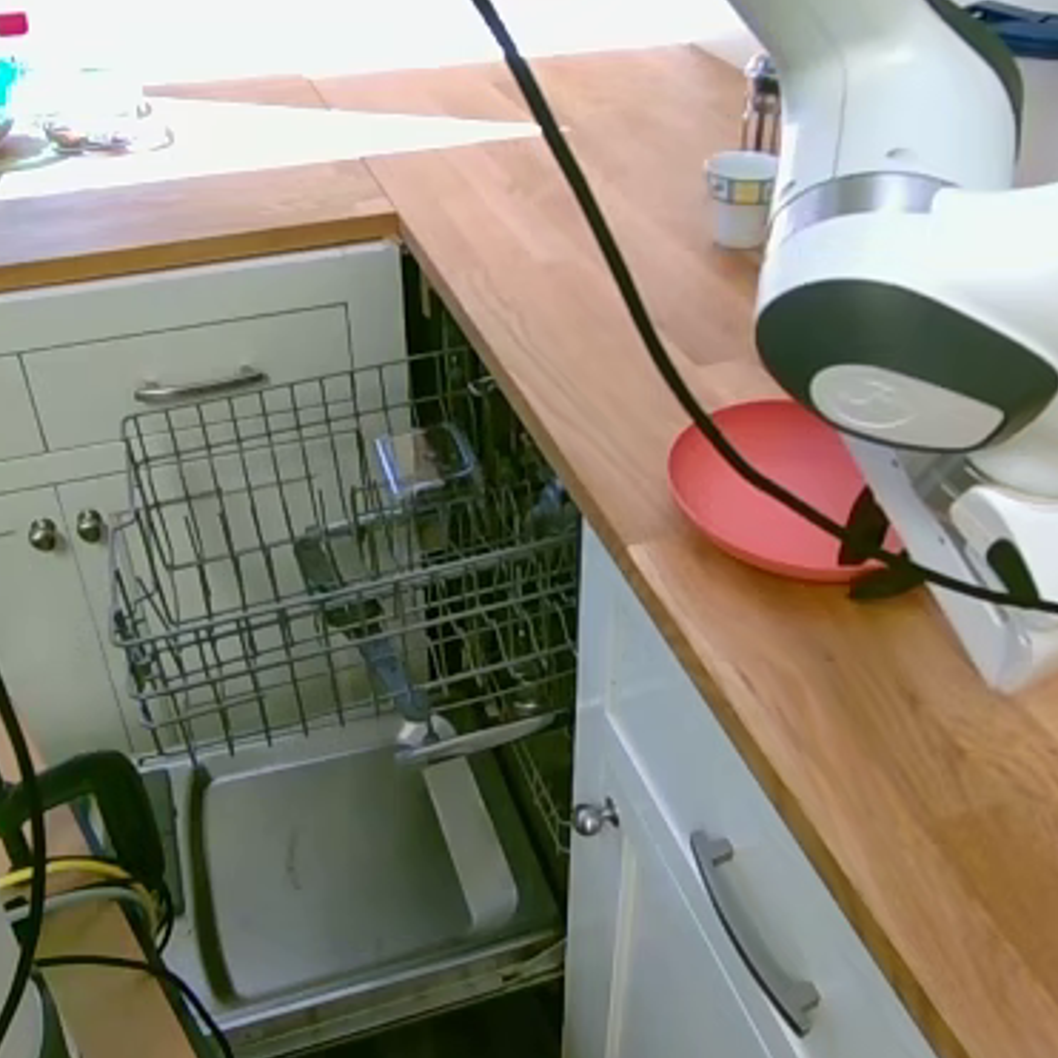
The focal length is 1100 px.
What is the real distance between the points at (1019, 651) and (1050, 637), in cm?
2.2
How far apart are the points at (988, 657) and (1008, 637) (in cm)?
2.3
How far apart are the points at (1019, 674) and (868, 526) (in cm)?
13.0
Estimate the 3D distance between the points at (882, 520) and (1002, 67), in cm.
25.3
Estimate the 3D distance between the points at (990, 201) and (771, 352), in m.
0.093
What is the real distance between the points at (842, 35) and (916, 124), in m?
0.048
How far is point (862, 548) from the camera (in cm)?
63.9
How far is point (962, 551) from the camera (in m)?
0.536
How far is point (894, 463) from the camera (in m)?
0.568
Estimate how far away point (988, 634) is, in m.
0.533
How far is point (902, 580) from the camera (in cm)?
60.5
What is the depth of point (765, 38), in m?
0.444
